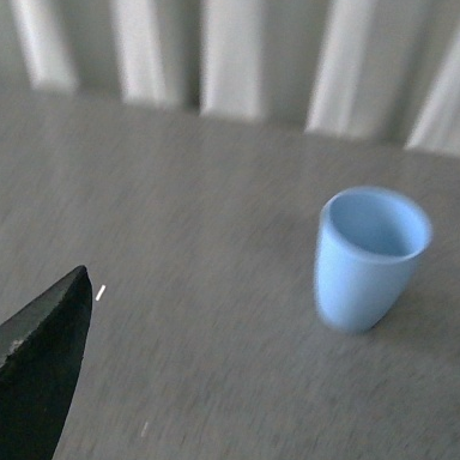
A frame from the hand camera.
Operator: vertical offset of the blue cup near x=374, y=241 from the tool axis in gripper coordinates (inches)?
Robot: Down by 7 in.
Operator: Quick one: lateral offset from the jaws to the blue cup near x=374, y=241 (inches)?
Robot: Right by 4 in.
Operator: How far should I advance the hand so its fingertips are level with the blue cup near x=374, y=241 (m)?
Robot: 0.25 m.
